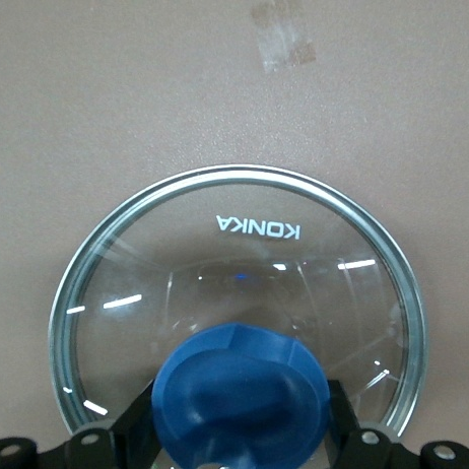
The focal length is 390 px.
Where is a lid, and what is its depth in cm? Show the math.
Position in the image: (257, 246)
Edges: (56, 297), (420, 301)
Size in the image = sqrt((420 - 56)**2 + (301 - 297)**2) = 364 px
Physical size ~ 16.6 cm
Distance = focal length * physical size / size in the image = 390 * 16.6 / 364 = 17.8 cm
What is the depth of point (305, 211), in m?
0.177
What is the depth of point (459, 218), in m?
0.188
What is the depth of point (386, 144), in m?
0.183
